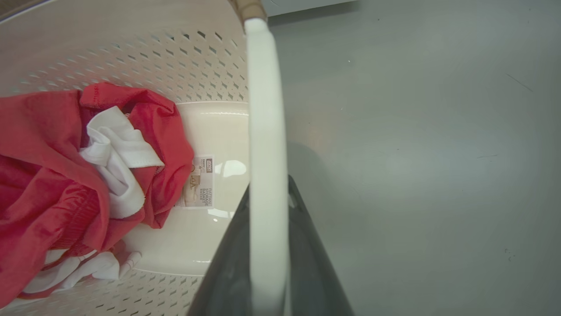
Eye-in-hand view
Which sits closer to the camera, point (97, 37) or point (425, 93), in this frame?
point (97, 37)
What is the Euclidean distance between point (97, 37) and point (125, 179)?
about 4.3 in
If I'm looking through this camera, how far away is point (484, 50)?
about 6.9 in
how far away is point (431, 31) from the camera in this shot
about 7.4 in
